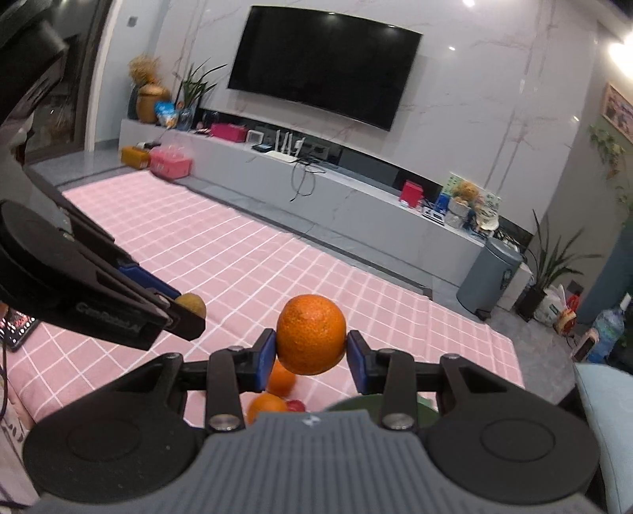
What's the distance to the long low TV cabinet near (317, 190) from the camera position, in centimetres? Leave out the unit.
176.1

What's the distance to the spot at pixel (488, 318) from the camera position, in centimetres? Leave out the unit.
146.7

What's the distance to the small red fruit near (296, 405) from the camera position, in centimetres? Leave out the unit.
30.4

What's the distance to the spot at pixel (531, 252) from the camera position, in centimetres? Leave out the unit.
159.6

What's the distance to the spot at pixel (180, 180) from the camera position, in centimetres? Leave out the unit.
194.0

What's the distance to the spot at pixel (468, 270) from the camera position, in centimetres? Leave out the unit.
160.8

